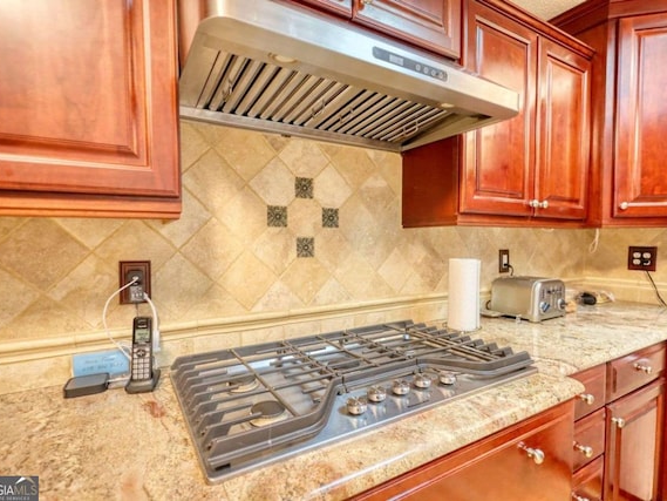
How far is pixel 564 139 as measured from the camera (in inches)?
58.0

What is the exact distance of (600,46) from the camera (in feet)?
5.15

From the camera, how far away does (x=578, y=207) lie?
1.54 m

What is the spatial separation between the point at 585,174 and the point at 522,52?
647 millimetres

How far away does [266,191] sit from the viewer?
3.79 ft

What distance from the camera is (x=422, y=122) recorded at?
1119mm

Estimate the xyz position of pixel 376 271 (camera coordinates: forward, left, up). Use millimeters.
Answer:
(1389, -172, -83)

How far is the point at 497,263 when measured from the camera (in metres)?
1.76

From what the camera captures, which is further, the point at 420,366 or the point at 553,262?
the point at 553,262

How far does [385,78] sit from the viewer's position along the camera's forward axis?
2.44 ft

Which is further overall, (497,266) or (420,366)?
(497,266)

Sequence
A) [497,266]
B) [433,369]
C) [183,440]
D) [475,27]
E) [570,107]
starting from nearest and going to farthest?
[183,440], [433,369], [475,27], [570,107], [497,266]

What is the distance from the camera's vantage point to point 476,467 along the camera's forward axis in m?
0.71

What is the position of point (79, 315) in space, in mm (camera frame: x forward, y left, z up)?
(915, 654, -166)

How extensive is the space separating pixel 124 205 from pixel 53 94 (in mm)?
210

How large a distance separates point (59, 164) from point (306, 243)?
74cm

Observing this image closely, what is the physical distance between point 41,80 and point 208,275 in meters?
0.60

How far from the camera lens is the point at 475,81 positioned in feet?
2.77

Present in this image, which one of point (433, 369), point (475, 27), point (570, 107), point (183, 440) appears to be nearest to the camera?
point (183, 440)

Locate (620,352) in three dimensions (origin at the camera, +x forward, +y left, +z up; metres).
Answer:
(1.12, -0.93, -0.33)

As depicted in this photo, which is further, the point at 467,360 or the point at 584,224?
the point at 584,224

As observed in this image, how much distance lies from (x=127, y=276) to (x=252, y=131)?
559 mm

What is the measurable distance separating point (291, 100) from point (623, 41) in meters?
1.59
